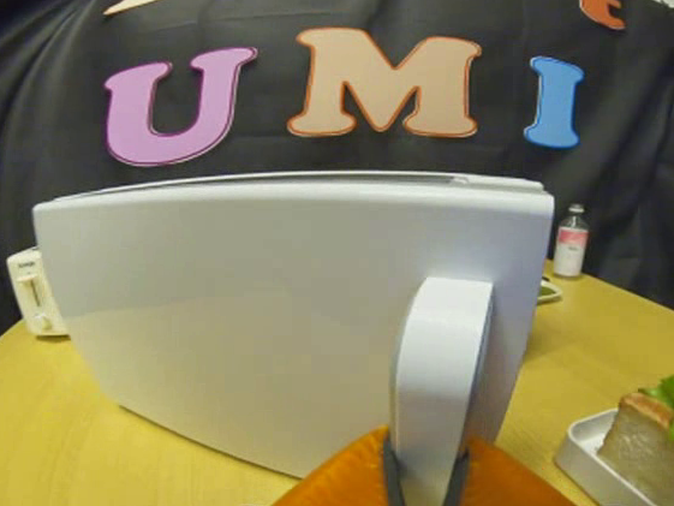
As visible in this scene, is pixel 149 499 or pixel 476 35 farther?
pixel 476 35

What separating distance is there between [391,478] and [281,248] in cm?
9.3

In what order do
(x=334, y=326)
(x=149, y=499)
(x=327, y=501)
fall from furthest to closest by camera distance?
(x=149, y=499)
(x=334, y=326)
(x=327, y=501)

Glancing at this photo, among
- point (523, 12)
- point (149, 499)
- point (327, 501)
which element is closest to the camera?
point (327, 501)

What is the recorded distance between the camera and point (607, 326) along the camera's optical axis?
0.436 metres

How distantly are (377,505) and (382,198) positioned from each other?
9.9 centimetres

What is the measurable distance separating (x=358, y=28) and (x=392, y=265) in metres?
0.684

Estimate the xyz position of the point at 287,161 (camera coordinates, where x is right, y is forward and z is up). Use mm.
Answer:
(-95, 679, 187)

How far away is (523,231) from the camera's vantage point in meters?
0.103

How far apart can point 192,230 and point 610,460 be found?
0.268m

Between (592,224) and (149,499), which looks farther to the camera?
(592,224)

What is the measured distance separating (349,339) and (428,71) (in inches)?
26.00

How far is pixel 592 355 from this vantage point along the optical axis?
36.4 centimetres

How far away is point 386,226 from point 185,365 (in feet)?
0.474

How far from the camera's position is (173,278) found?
16.4 centimetres

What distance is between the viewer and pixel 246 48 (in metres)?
0.604

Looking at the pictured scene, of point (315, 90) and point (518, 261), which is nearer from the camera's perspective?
point (518, 261)

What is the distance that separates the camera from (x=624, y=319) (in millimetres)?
453

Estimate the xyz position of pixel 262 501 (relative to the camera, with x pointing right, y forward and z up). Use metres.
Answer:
(-0.062, 0.204, -0.182)

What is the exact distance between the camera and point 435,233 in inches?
4.43

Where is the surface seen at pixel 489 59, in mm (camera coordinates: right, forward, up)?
(266, 625, 445)

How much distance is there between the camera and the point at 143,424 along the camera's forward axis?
0.933 ft

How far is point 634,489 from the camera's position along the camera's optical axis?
0.128 meters
